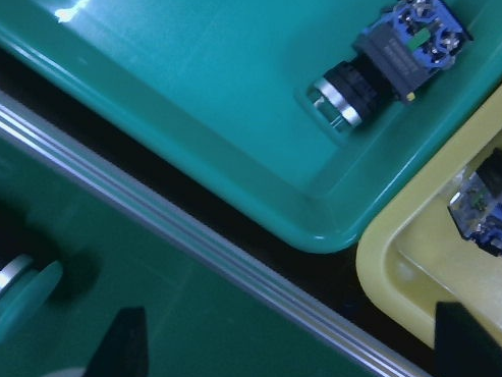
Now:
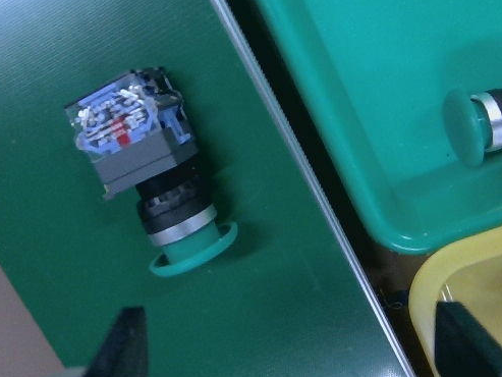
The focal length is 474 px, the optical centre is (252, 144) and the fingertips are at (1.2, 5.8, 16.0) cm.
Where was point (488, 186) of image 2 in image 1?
[381, 153]
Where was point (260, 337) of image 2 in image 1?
out of view
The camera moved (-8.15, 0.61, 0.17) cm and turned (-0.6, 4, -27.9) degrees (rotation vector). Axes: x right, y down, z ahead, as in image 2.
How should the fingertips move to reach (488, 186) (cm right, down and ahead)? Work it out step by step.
Match in image 1: (381, 153)
Lens distortion: small
With the camera's turn undone = (381, 153) rotated by (0.6, -4, 27.9) degrees = (330, 199)
Parallax in x = 330 - 488 = -158 px
Pixels from centre = 330 - 252 = 78 px
Depth = (focal length * move right - pixels from centre * move ahead) / parallax = (474 * (-8.15) - 78 * 0.17) / (-158) = (-3863.1 - 13.26) / (-158) = -3876.36 / (-158) = 24.5 cm
Right of the camera = (x - centre x) * depth / focal length = (488 - 252) * 24.5 / 474 = 12.2 cm
Down from the camera = (y - centre y) * depth / focal length = (186 - 144) * 24.5 / 474 = 2.2 cm
Offset = (right, down, depth) - fingertips = (12.2, 2.2, 24.5) - (1.2, 5.8, 16.0) = (11.0, -3.6, 8.5) cm
Between the fingers? no
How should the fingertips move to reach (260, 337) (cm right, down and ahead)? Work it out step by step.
Match in image 1: out of view, so can't triangulate
Estimated depth ~ 21.5 cm
Right of the camera = (x - centre x) * depth / focal length = (260 - 252) * 21.5 / 474 = 0.4 cm
Down from the camera = (y - centre y) * depth / focal length = (337 - 144) * 21.5 / 474 = 8.8 cm
Offset = (right, down, depth) - fingertips = (0.4, 8.8, 21.5) - (1.2, 5.8, 16.0) = (-0.8, 3.0, 5.5) cm
Between the fingers? no
